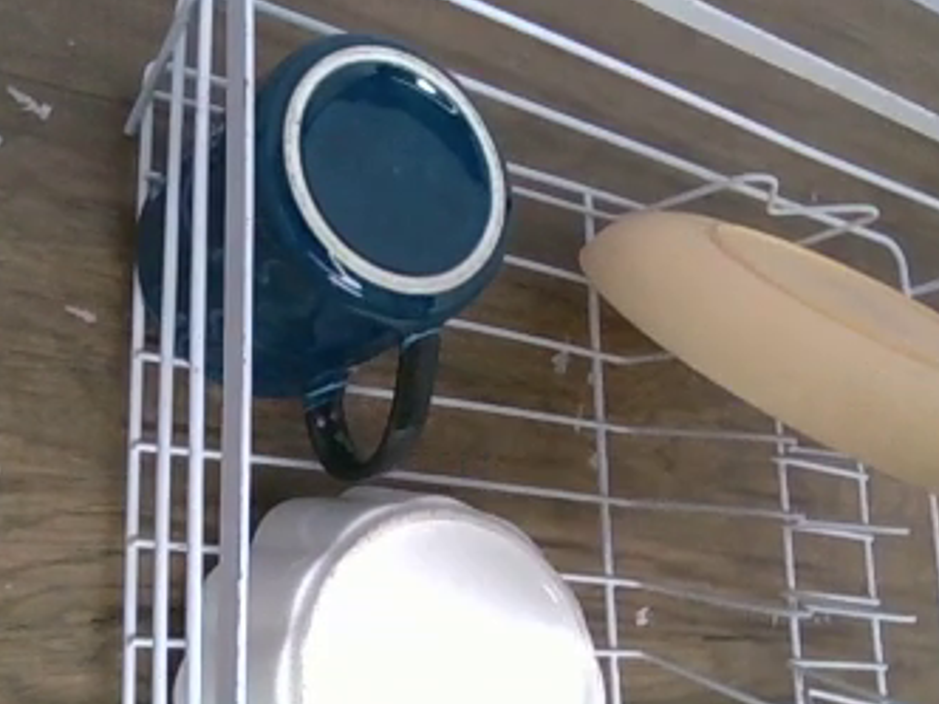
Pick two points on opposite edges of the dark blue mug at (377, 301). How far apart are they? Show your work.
Real size ≈ 12.3 cm
Edges: (375, 474), (382, 41)
Size in pixels = √((382 - 375)² + (474 - 41)²) = 433 px
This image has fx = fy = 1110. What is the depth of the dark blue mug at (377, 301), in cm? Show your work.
Depth = focal length × real size / size in pixels = 1110 × 12.3 / 433 = 31.5 cm
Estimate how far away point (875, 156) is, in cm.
62.7
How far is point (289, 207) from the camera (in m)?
0.280
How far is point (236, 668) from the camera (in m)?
0.226
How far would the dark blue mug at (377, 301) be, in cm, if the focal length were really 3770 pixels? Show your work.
Depth = focal length × real size / size in pixels = 3770 × 12.3 / 433 = 107.1 cm
